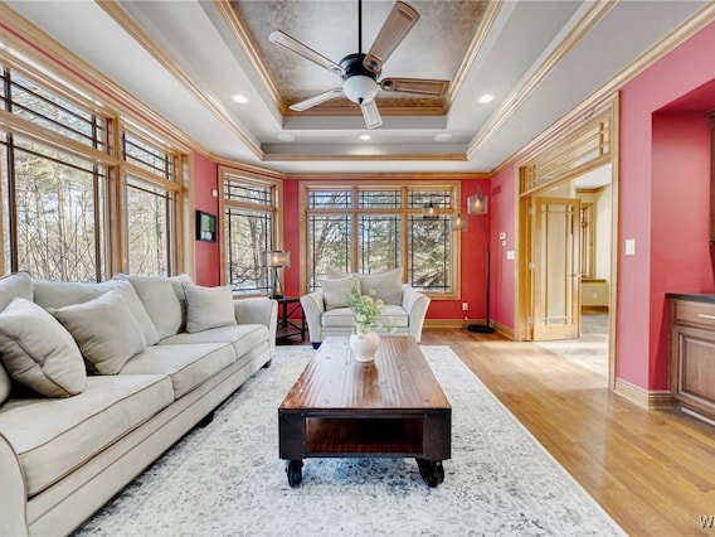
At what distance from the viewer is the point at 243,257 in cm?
527

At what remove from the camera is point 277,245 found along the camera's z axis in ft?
18.1

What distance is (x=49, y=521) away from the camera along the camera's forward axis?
47.8 inches

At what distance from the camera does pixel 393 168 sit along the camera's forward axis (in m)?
5.13

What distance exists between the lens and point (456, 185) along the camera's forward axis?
547cm

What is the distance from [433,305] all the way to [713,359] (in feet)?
11.9

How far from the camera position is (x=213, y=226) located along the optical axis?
15.3 ft

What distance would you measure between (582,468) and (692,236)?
1966 millimetres

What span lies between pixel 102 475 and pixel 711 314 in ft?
11.6

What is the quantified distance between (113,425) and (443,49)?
3582 millimetres

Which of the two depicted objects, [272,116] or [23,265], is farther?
[272,116]

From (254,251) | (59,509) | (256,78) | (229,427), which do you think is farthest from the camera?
(254,251)

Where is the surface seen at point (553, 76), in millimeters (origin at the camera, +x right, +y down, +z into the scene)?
(1610, -1577, 2600)

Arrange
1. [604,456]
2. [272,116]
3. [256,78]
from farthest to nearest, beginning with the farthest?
[272,116], [256,78], [604,456]

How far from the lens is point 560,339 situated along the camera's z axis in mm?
4524

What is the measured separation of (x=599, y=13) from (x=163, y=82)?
327 centimetres

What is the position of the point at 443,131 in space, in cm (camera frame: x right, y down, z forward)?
(116, -183, 430)

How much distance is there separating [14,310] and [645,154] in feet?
13.1

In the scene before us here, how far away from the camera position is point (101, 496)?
1432 mm

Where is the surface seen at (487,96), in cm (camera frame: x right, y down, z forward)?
(137, -180, 335)

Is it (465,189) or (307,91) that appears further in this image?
(465,189)

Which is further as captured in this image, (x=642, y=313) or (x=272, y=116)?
(x=272, y=116)

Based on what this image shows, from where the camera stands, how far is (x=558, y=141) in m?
3.51
